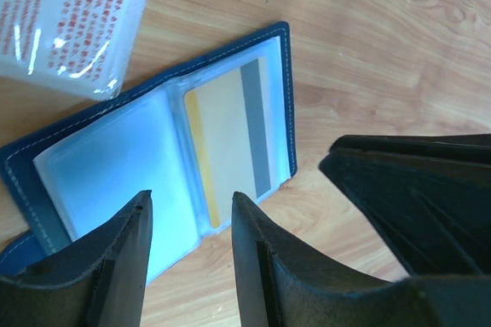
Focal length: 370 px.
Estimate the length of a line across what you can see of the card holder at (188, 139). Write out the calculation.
Actual size ≈ 16.4 cm
Opposite edges: (10, 244), (292, 113)
Apparent size = √((292 − 10)² + (244 − 113)²) = 311 px
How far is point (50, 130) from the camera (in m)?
0.14
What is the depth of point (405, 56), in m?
0.31
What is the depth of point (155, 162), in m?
0.17
